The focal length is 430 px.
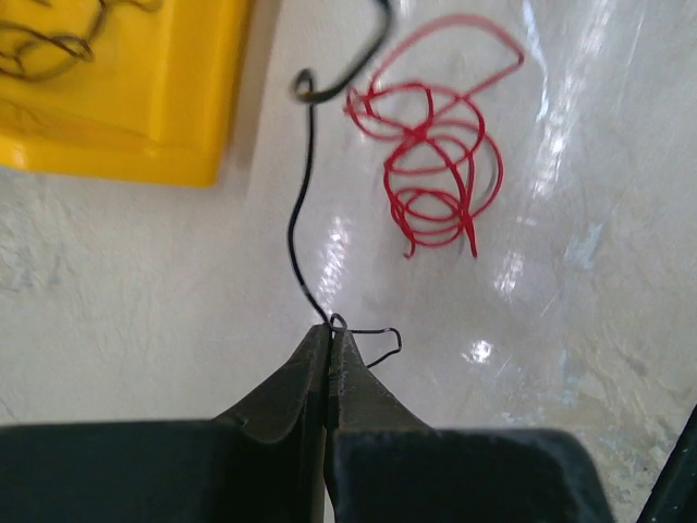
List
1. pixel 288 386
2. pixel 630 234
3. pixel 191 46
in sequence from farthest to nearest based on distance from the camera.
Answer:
pixel 630 234 > pixel 191 46 > pixel 288 386

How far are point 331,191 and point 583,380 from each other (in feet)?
0.477

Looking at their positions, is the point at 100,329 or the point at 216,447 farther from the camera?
the point at 100,329

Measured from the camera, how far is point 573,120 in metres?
0.171

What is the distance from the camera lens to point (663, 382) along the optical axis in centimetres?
18.8

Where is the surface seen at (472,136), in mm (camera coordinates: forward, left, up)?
(179, -49, 54)

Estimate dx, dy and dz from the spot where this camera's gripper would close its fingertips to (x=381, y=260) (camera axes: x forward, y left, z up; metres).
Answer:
(0.050, -0.020, 0.026)

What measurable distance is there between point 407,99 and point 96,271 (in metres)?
0.185

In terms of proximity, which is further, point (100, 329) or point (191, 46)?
point (100, 329)

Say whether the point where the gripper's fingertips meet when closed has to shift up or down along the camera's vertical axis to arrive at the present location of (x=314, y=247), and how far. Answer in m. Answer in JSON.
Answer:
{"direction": "up", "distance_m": 0.033}

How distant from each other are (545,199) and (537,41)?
0.063 m

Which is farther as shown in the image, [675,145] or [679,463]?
[679,463]

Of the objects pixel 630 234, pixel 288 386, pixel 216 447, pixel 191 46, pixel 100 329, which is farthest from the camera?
pixel 100 329

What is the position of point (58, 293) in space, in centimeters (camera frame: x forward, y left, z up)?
(23.5, 16.7, -1.6)

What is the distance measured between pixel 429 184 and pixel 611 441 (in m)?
0.149

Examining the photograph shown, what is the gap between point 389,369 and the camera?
0.210m

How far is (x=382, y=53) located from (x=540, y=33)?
63 mm

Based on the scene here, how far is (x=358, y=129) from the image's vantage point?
18.7 cm

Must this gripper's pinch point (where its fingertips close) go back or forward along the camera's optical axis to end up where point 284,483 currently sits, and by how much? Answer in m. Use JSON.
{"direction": "back", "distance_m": 0.097}

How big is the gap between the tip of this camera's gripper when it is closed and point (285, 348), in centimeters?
7.7

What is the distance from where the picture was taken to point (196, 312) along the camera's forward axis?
0.222 metres

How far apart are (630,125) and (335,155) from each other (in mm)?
121

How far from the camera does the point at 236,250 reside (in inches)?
8.27

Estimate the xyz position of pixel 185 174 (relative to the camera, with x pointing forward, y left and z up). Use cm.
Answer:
(16.6, 6.7, 3.5)

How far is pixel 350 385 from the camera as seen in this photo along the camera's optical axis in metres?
0.093

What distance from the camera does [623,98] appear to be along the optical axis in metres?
0.166

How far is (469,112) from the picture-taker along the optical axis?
17.7 centimetres
